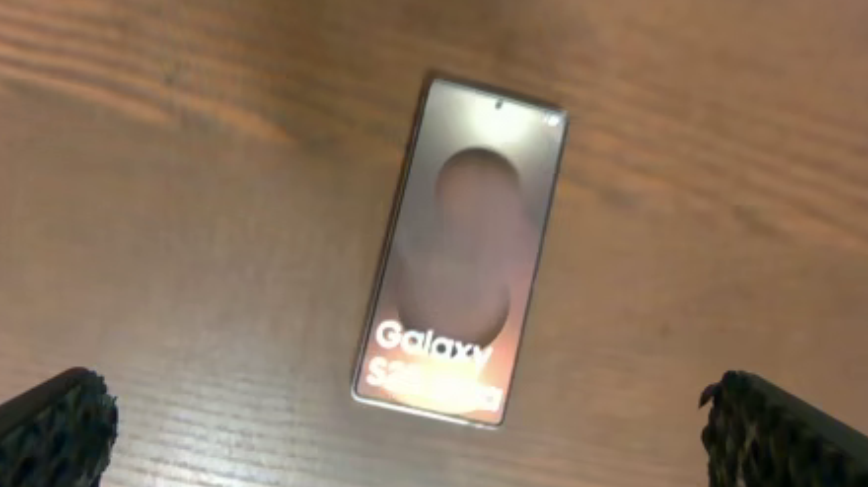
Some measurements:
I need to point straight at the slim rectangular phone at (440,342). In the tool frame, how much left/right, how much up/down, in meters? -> You'd move 0.012 meters to the right and 0.136 meters down.
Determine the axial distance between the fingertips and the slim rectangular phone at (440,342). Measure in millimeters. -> I'd say 176 millimeters.
